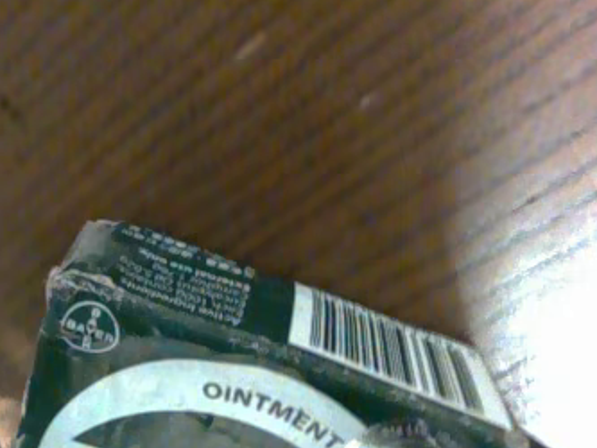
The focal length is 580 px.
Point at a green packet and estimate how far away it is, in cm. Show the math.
Position in the image: (271, 443)
Endpoints: (23, 404), (503, 407)
Size in the image = √((503 − 23)² + (407 − 404)²) = 480 px
Physical size ≈ 6.5 cm
Depth = focal length × physical size ÷ size in the image = 580 × 6.5 ÷ 480 = 7.9 cm
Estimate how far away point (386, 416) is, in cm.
7.3
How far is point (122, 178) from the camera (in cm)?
9.2
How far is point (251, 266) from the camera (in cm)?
9.3
